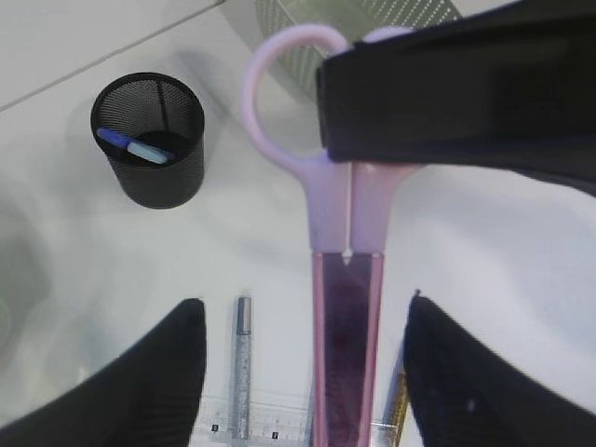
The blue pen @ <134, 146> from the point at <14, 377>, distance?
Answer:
approximately 21.6 centimetres
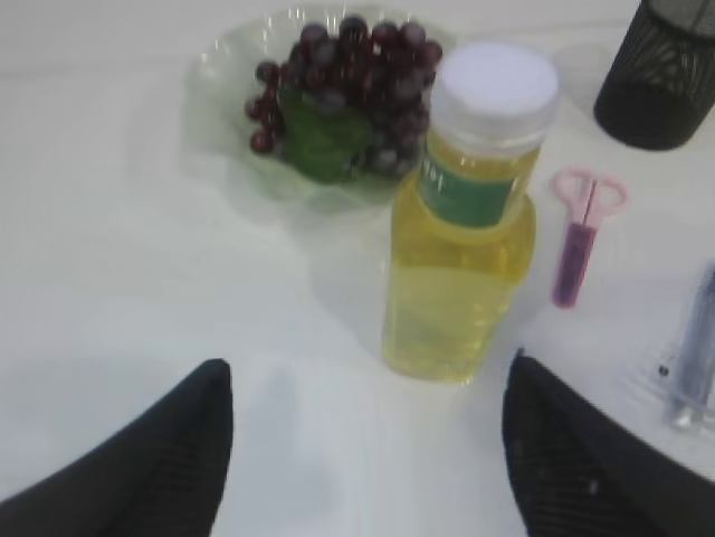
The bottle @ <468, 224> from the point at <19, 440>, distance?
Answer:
approximately 27.6 centimetres
